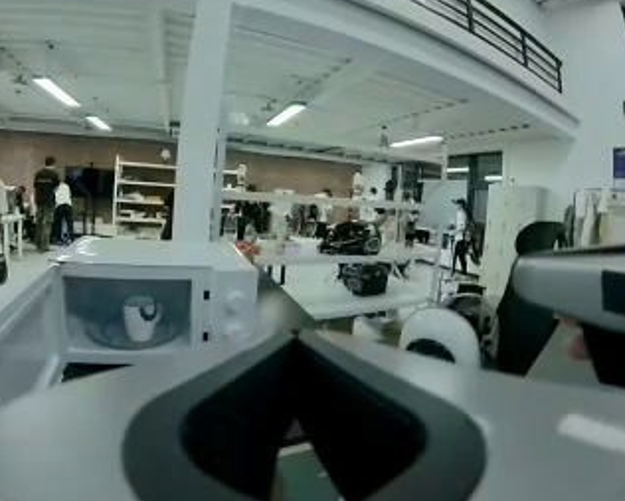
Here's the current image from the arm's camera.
- i need the depth for the surface at (552, 84)
(Unit: meters)
= 3.37
- From where the camera stands, is the surface at (438, 36) or the surface at (218, 139) closer?
= surface at (218, 139)
- Find the depth of the cup. (Unit: meters)
If it isn't there, say absent.
= 0.60
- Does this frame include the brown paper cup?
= no
